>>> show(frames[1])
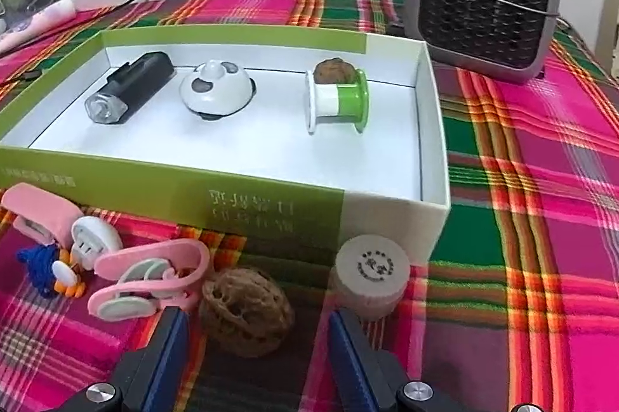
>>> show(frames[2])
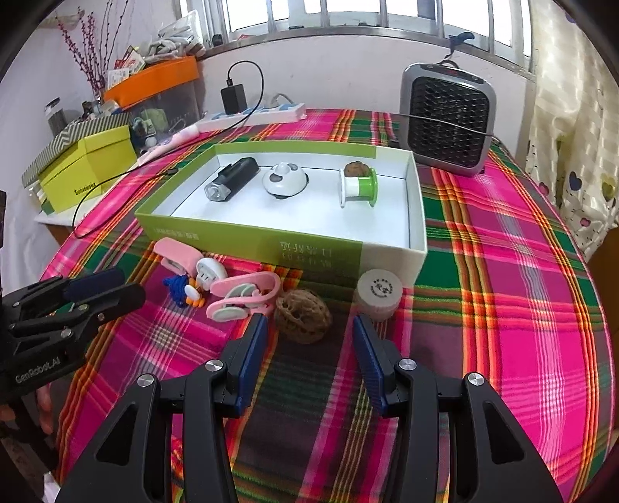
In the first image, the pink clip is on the left.
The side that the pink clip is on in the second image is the left.
